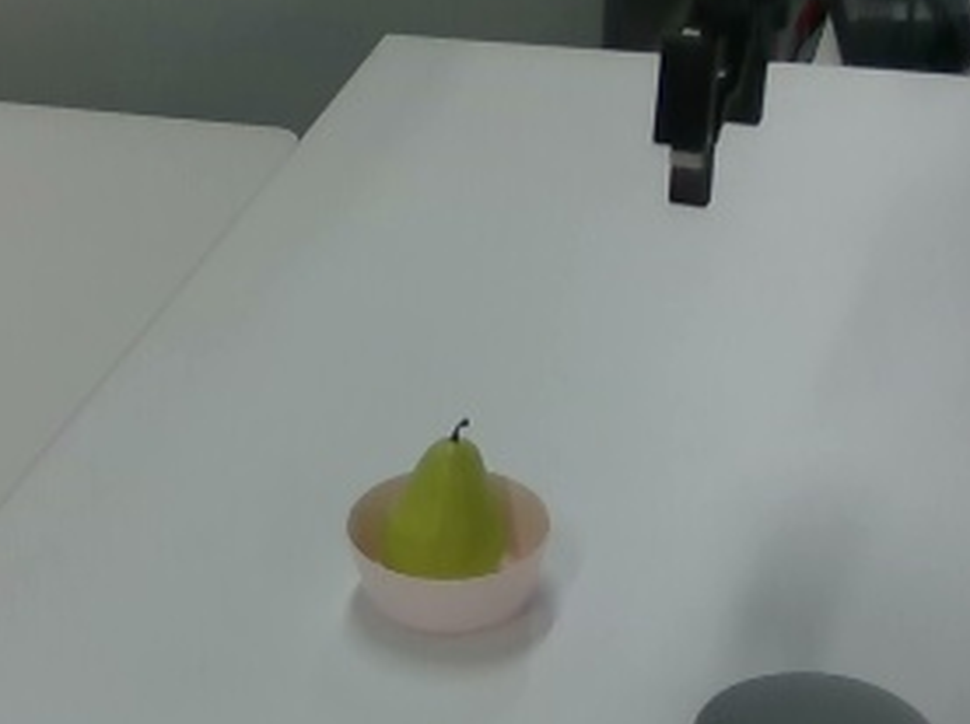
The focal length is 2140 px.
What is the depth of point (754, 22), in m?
1.076
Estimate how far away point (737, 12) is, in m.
1.071
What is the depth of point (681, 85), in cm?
105.8
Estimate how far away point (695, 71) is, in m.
1.051
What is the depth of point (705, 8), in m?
1.062
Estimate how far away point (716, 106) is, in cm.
108.3
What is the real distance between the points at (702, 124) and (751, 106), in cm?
12.7
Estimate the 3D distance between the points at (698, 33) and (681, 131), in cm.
4.9
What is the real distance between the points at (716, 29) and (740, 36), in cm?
2.0
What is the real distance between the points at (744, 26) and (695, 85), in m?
0.053
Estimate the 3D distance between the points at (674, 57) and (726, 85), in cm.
4.4
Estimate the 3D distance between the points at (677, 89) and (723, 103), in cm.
3.8
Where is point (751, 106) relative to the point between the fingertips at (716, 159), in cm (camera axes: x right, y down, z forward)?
2.3, -3.3, 1.9
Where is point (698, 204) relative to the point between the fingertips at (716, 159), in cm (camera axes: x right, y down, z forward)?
-1.7, 3.1, -3.5
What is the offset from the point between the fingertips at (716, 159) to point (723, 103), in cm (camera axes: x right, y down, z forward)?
-1.2, -1.3, -7.0
